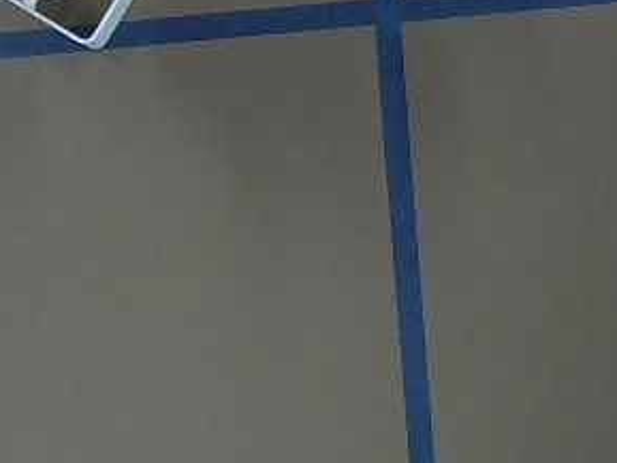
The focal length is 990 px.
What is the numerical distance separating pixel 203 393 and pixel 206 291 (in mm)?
41

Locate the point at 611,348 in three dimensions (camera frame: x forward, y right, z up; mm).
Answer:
(381, 118, -46)

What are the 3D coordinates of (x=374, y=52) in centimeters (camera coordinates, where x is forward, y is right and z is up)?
(38.3, 2.5, 6.8)

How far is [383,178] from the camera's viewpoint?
0.384 meters

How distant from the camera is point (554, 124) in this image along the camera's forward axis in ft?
1.246

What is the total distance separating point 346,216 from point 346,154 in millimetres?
24

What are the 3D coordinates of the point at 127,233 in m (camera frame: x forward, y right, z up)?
(0.391, -0.071, -0.001)

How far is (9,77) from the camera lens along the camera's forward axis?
0.392 metres

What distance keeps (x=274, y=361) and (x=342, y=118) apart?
9.8 centimetres

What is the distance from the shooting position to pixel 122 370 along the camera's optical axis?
0.393m

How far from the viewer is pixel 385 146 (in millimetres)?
384

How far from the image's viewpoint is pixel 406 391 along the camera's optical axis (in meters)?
0.386

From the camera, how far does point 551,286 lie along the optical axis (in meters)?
0.381

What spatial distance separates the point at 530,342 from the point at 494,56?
0.364 feet

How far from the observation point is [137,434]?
1.289 feet

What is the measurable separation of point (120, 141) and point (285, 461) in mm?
141

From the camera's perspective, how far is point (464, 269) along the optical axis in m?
0.384

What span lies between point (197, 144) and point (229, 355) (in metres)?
0.083
